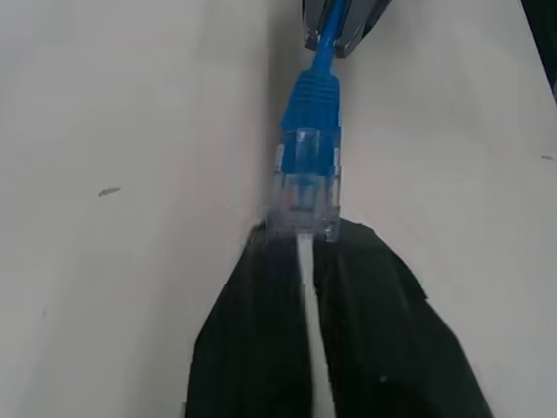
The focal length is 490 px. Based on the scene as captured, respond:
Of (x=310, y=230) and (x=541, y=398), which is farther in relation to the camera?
(x=541, y=398)

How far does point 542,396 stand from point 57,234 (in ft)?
0.497

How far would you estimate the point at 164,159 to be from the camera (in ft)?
0.583

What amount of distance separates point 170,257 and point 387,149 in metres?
0.088

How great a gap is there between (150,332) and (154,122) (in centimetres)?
8.6

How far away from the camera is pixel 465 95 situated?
19.9 cm

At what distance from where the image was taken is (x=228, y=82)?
20.2 cm

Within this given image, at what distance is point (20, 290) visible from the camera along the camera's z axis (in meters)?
0.147

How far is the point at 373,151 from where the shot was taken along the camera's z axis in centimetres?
18.0

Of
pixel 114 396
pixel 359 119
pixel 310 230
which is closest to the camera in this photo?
pixel 310 230

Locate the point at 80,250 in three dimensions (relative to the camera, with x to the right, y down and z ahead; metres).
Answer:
(-0.064, 0.013, 0.155)

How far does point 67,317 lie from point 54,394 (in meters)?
0.022

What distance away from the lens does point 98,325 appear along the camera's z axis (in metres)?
0.141

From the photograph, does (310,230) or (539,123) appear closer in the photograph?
(310,230)

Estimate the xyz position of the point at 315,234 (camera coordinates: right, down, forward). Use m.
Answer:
(0.006, 0.004, 0.085)

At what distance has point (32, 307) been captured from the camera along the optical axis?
0.470 feet

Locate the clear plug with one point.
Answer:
[303,191]

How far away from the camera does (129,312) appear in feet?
0.469
